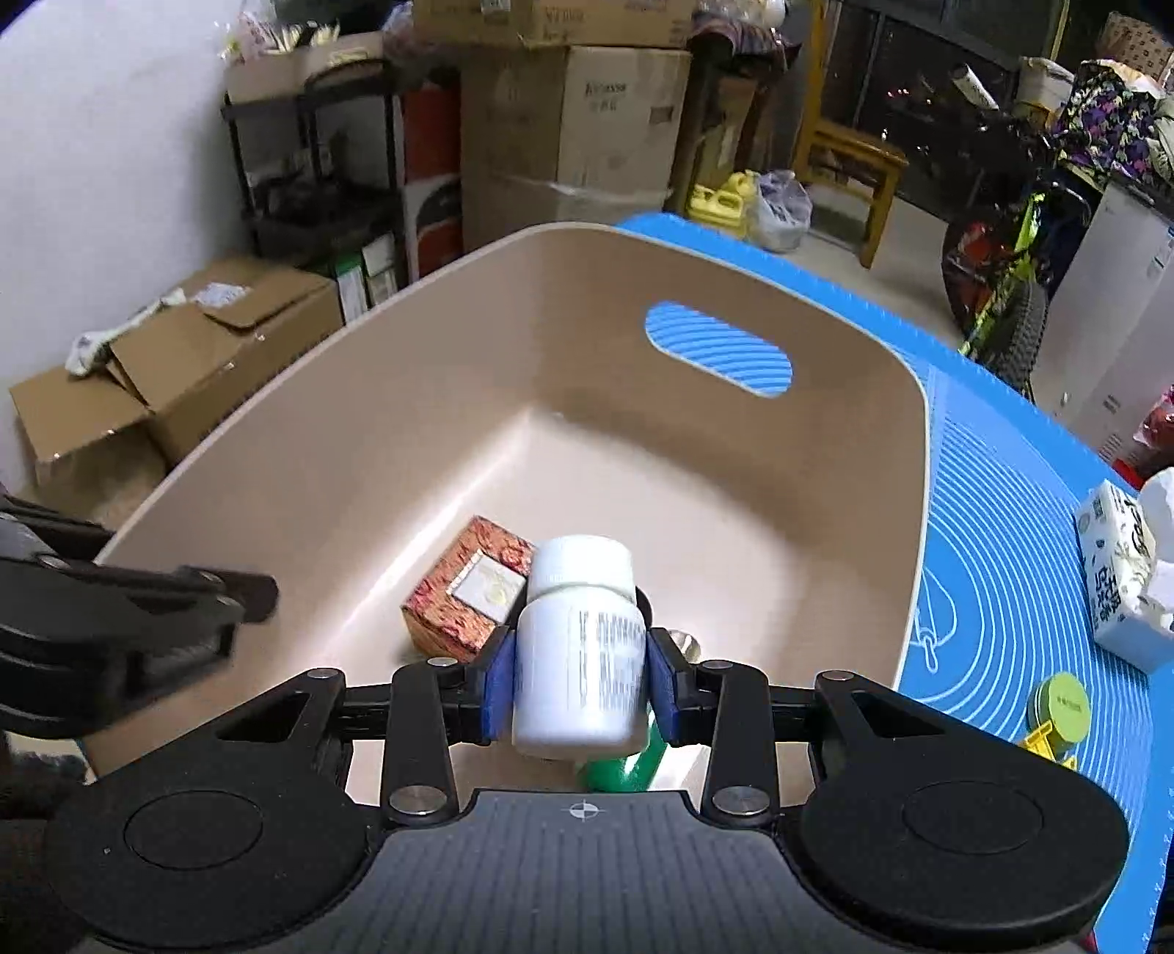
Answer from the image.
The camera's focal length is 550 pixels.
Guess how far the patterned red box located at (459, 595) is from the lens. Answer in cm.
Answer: I'd say 21.0 centimeters.
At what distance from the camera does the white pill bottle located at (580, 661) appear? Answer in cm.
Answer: The camera is 11.9 centimeters from the white pill bottle located at (580, 661).
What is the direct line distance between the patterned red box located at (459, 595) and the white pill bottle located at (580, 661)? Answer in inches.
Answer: It's about 4.0 inches.
